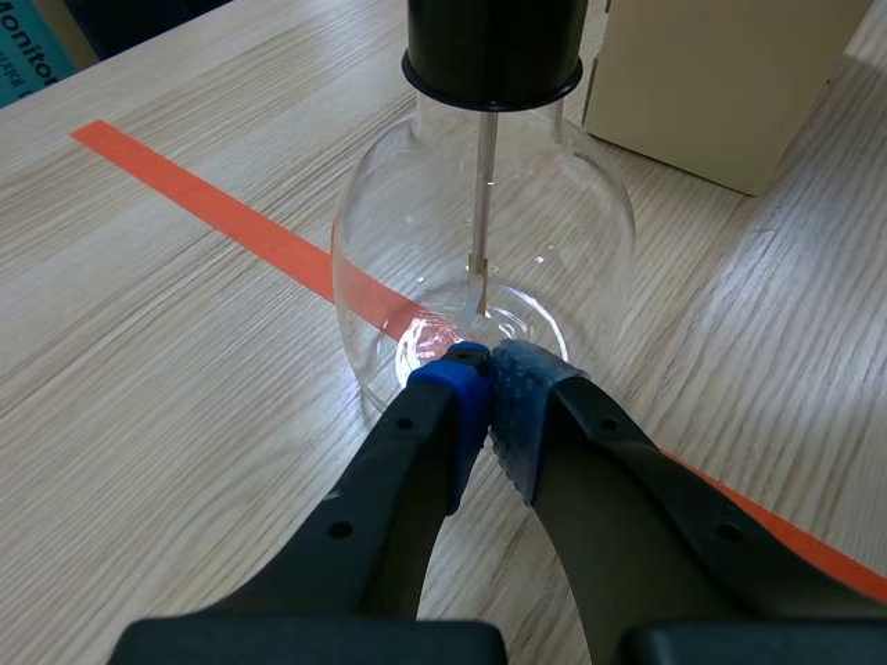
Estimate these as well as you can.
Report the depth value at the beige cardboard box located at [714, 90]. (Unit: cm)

24.2 cm

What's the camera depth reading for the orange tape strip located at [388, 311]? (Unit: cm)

14.1 cm

